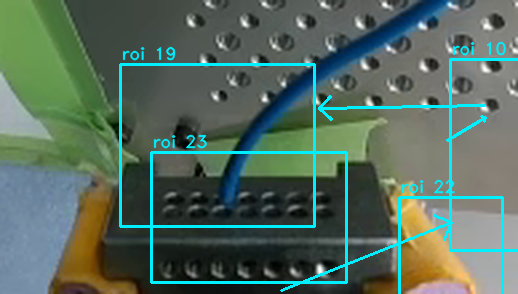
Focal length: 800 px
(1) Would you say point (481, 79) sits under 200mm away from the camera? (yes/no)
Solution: No.
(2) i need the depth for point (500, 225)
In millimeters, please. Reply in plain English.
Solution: Relative to the camera, point (500, 225) sits at a depth of 370mm.
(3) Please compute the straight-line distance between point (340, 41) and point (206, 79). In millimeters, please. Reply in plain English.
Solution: The segment joining point (340, 41) and point (206, 79) has a length of 58mm.
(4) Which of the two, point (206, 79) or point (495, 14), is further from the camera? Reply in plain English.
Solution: As for point (206, 79) and point (495, 14), the farther away is point (206, 79).
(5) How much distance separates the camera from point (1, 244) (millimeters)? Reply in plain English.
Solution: In this image, the depth of point (1, 244) is roughly 464mm.
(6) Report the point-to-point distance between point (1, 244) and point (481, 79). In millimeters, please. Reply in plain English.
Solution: As the crow flies, point (1, 244) to point (481, 79) is 300mm.
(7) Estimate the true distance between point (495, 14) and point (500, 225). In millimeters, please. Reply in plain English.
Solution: Straight-line distance, point (495, 14) to point (500, 225): 138mm.
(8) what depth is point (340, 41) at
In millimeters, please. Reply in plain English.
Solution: The depth of point (340, 41) is 287mm.
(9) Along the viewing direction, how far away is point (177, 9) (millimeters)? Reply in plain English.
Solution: Seen from the camera, point (177, 9) lies at a depth of 286mm.
